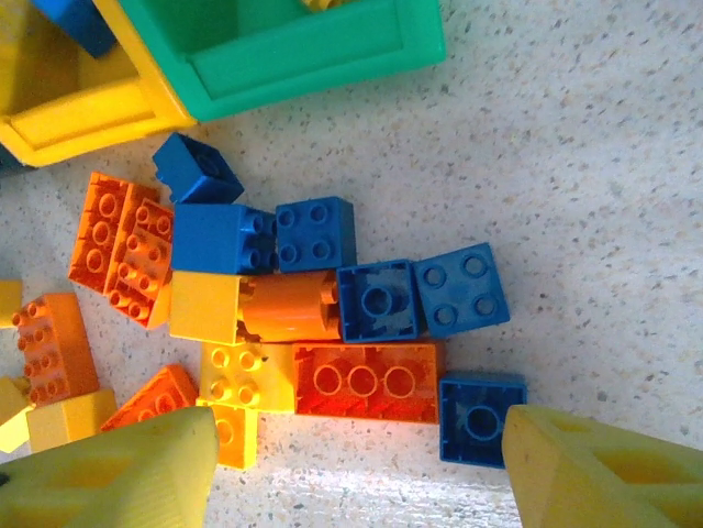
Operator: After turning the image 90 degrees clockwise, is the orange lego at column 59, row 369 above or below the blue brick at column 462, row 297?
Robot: above
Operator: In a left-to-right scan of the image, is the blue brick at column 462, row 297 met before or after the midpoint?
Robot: after
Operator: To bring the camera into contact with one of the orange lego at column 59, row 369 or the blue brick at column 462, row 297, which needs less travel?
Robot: the blue brick
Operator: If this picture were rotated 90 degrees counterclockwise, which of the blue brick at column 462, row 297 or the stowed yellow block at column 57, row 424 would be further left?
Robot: the blue brick
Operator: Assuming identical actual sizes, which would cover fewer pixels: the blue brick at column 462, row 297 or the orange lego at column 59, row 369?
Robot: the orange lego
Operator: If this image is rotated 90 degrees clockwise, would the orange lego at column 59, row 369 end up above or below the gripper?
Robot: above
